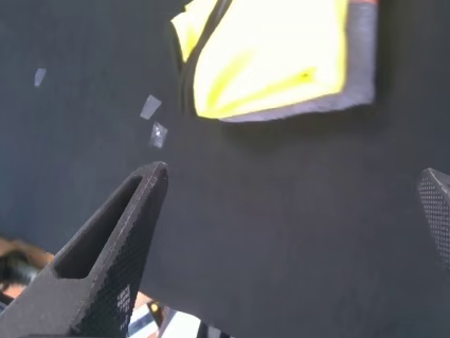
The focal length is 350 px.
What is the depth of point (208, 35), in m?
0.294
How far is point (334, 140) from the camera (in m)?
0.336
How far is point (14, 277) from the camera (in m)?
0.503
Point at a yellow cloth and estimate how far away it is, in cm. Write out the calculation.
Position in the image: (271, 61)
Edge pixels: (199, 58), (345, 58)
Apparent size = 345 − 199 = 146 px
True size ≈ 12.2 cm
Depth = focal length × true size / apparent size = 350 × 12.2 / 146 = 29.2 cm
